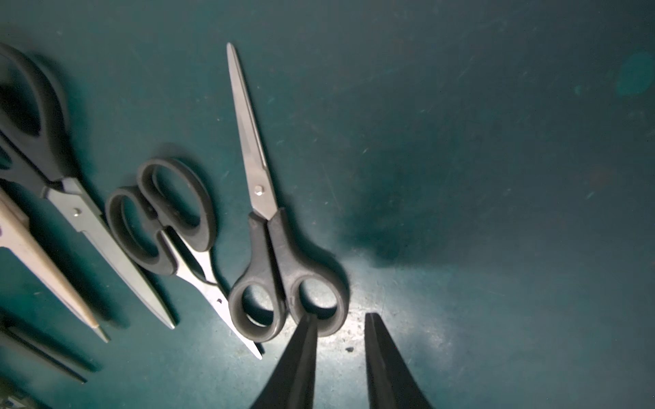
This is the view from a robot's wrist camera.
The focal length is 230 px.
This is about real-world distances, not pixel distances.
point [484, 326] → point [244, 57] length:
174 millimetres.
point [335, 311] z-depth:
125 millimetres.
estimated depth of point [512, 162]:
103 millimetres.
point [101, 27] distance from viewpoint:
119 millimetres.
